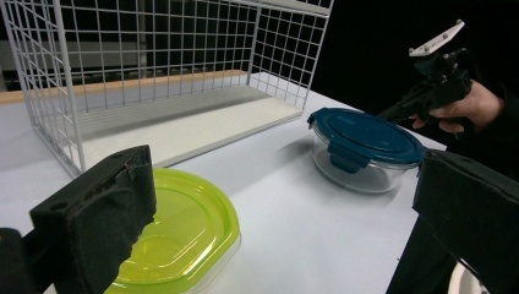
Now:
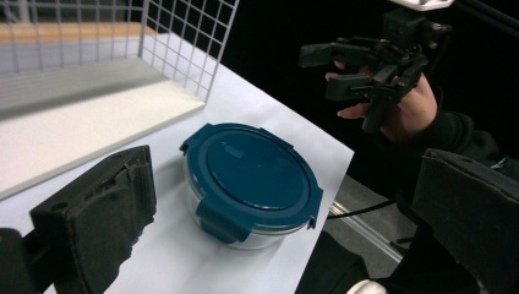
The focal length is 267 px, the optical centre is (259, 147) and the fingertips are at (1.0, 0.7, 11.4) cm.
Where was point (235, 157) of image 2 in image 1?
[350, 124]
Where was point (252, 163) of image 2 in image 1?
[363, 127]
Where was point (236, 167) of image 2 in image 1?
[352, 128]
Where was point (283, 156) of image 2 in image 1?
[386, 126]
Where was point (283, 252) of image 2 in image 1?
[400, 199]
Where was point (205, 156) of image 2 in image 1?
[327, 122]
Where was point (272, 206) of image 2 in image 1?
[385, 148]
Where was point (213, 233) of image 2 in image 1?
[340, 165]
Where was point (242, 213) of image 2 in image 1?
[362, 148]
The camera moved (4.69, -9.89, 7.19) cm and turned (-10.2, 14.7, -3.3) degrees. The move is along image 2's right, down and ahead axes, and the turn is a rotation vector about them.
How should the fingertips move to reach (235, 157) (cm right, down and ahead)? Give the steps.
Same point in image 1: (350, 124)
Lens distortion: small
Without the rotation = (350, 124) rotated by (10.2, -14.7, 3.3) degrees = (282, 80)
Disparity in y = 80 - 157 = -77 px
Pixels from centre = 80 - 147 = -67 px
Depth = (focal length * move down - pixels from centre * move ahead) / disparity = (267 * (-9.89) - (-67) * 7.19) / (-77) = (-2640.63 - (-481.73)) / (-77) = -2158.9 / (-77) = 28.0 cm
Right of the camera = (x - centre x) * depth / focal length = (235 - 259) * 28.0 / 267 = -2.5 cm
Down from the camera = (y - centre y) * depth / focal length = (157 - 147) * 28.0 / 267 = 1.0 cm
From the fingertips = (right, down, depth) - fingertips = (-2.5, 1.0, 28.0) - (1.0, 0.7, 11.4) = (-3.5, 0.3, 16.6) cm
Between the fingers? no
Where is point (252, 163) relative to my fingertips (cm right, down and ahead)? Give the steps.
Same point in image 1: (363, 127)
Lens distortion: small
Without the rotation = (363, 127) rotated by (10.2, -14.7, 3.3) degrees = (294, 85)
Disparity in y = 85 - 163 = -78 px
Pixels from centre = 85 - 147 = -62 px
Depth = (focal length * move down - pixels from centre * move ahead) / disparity = (267 * (-9.89) - (-62) * 7.19) / (-78) = (-2640.63 - (-445.78)) / (-78) = -2194.85 / (-78) = 28.1 cm
Right of the camera = (x - centre x) * depth / focal length = (252 - 259) * 28.1 / 267 = -0.7 cm
Down from the camera = (y - centre y) * depth / focal length = (163 - 147) * 28.1 / 267 = 1.7 cm
From the fingertips = (right, down, depth) - fingertips = (-0.7, 1.7, 28.1) - (1.0, 0.7, 11.4) = (-1.7, 1.0, 16.7) cm
Between the fingers? no
